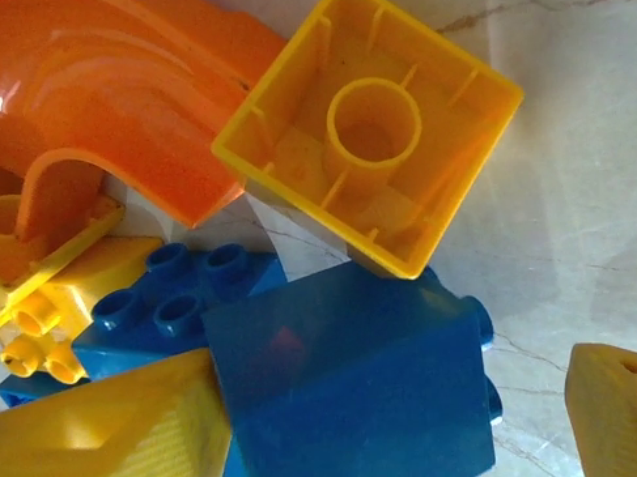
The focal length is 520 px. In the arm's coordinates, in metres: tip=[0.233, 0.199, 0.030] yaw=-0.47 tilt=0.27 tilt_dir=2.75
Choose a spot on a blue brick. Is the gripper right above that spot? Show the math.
Blue brick: pixel (352, 388)
Spot straight below the gripper: (399, 374)
Offset right in the picture ≈ -0.004 m
Offset up in the picture ≈ 0.012 m (measured parallel to the ground, though from here the point appears below the landing spot)
Picture right, in the arm's axes = (cos(yaw), sin(yaw)) = (cos(-0.47), sin(-0.47)) = (0.892, -0.453)
Picture up, in the arm's axes = (-sin(yaw), cos(yaw)) = (0.453, 0.892)
Move = offset right · picture right + offset up · picture up = -0.004 · (0.892, -0.453) + 0.012 · (0.453, 0.892) = (0.002, 0.013) m
Target = tip + move = (0.233, 0.199) + (0.002, 0.013) = (0.235, 0.212) m
Distance to move = √(0.002² + 0.013²) = 0.013 m
Lined up (within 0.02 m)? 0.013 < 0.02, so yes
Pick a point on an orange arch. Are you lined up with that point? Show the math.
Orange arch: pixel (123, 75)
Spot straight below the gripper: (399, 374)
Offset right in the picture ≈ -0.051 m
Offset up in the picture ≈ 0.050 m
Picture right, in the arm's axes = (cos(yaw), sin(yaw)) = (cos(-0.47), sin(-0.47)) = (0.892, -0.453)
Picture up, in the arm's axes = (-sin(yaw), cos(yaw)) = (0.453, 0.892)
Move = offset right · picture right + offset up · picture up = -0.051 · (0.892, -0.453) + 0.050 · (0.453, 0.892) = (-0.023, 0.068) m
Target = tip + move = (0.233, 0.199) + (-0.023, 0.068) = (0.210, 0.267) m
Distance to move = √((-0.023)² + 0.068²) = 0.072 m
Lined up (within 0.02 m)? 0.072 ≥ 0.02, so no
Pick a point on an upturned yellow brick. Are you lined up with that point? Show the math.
Upturned yellow brick: pixel (372, 147)
Spot straight below the gripper: (399, 374)
Offset right in the picture ≈ -0.007 m
Offset up in the picture ≈ 0.040 m
Picture right, in the arm's axes = (cos(yaw), sin(yaw)) = (cos(-0.47), sin(-0.47)) = (0.892, -0.453)
Picture up, in the arm's axes = (-sin(yaw), cos(yaw)) = (0.453, 0.892)
Move = offset right · picture right + offset up · picture up = -0.007 · (0.892, -0.453) + 0.040 · (0.453, 0.892) = (0.012, 0.039) m
Target = tip + move = (0.233, 0.199) + (0.012, 0.039) = (0.245, 0.238) m
Distance to move = √(0.012² + 0.039²) = 0.041 m
Lined up (within 0.02 m)? 0.041 ≥ 0.02, so no
